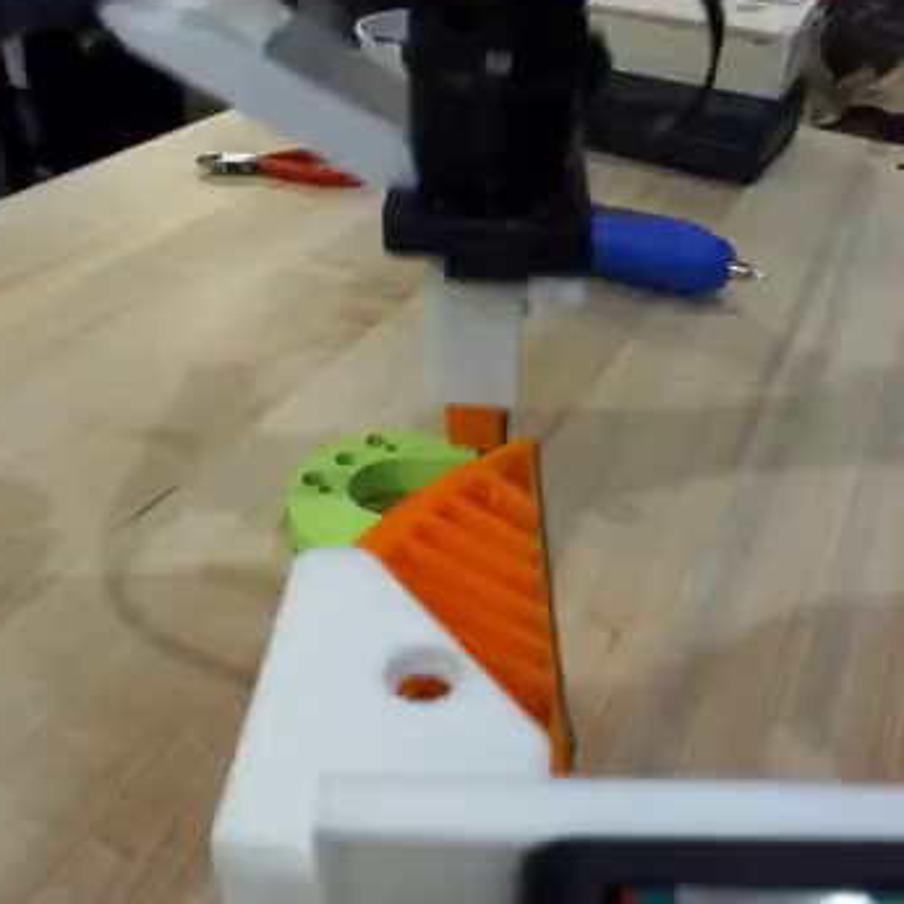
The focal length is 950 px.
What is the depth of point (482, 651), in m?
0.144
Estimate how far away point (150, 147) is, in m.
0.771
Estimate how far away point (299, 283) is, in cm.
60.0
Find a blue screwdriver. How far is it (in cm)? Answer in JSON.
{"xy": [662, 254], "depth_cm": 59.5}
